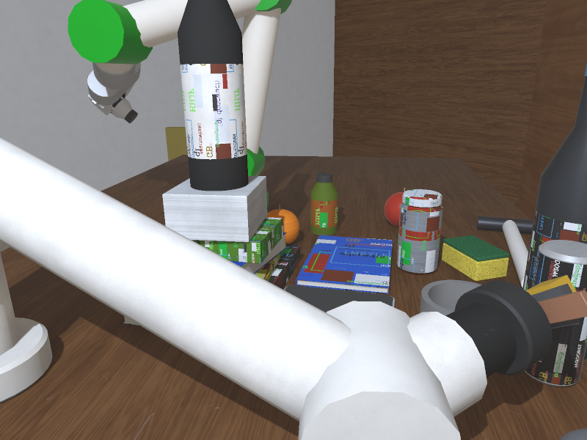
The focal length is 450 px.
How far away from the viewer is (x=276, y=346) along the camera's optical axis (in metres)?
0.276

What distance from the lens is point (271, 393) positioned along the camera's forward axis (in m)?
0.280

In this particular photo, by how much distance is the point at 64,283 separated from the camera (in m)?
0.663

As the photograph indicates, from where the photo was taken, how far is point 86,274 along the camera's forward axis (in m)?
0.305

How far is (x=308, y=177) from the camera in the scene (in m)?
1.339

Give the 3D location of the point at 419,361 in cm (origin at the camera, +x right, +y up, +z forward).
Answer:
(7.6, -8.6, 27.1)

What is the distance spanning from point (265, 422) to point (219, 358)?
0.139 m

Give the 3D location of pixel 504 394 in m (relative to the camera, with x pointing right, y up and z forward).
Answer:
(0.199, -0.164, 0.422)

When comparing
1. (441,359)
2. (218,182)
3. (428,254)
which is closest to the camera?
(441,359)

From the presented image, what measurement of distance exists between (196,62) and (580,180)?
417mm

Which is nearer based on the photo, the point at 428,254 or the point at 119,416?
the point at 119,416

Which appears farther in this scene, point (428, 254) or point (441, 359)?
point (428, 254)

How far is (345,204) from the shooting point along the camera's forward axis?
1.052 meters

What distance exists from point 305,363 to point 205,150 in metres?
0.341

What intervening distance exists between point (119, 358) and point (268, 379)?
0.901 ft

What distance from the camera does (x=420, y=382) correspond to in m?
0.250

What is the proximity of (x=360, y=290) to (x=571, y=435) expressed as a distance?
1.101 ft

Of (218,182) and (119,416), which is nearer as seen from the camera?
(119,416)

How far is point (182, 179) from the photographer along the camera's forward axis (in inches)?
52.44

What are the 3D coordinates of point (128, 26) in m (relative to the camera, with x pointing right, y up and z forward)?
(-0.253, 0.297, 0.685)

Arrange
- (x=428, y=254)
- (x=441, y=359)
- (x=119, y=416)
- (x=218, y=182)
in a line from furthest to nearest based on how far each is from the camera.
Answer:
1. (x=428, y=254)
2. (x=218, y=182)
3. (x=119, y=416)
4. (x=441, y=359)

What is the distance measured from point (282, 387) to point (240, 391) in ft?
0.573

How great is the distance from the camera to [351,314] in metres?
0.313
